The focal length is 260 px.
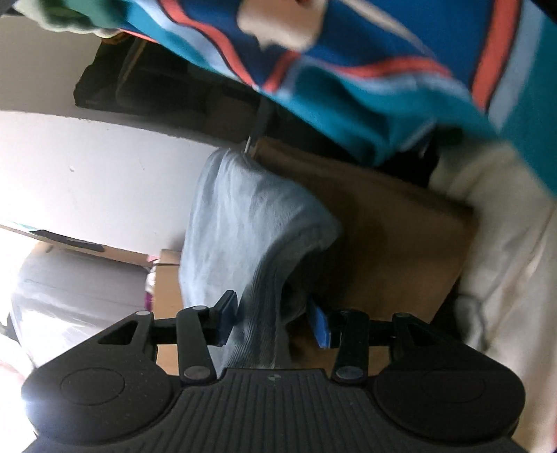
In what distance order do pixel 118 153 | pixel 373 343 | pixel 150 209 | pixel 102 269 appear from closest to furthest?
pixel 373 343 < pixel 118 153 < pixel 150 209 < pixel 102 269

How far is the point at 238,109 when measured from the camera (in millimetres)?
541

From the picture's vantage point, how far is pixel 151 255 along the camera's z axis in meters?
0.451

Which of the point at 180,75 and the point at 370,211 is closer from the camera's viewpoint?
the point at 370,211

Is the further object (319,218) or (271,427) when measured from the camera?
(319,218)

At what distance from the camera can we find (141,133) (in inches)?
14.02

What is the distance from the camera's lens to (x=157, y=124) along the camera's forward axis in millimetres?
403

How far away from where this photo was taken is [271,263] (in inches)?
4.77

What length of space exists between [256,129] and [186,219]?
0.197 metres

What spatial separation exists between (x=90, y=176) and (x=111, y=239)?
5.01 inches

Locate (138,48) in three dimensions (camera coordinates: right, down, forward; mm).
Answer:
(-278, -374, 356)

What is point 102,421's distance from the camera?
0.034 metres

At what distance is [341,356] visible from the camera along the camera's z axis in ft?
0.212

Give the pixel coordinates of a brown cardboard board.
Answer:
[390,240]

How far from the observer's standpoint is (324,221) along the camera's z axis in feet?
0.417

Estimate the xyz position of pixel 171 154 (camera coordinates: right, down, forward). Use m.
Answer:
(-0.177, -0.136, 0.386)

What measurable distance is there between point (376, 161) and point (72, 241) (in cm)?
90.5

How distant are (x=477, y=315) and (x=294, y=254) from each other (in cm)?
12.9
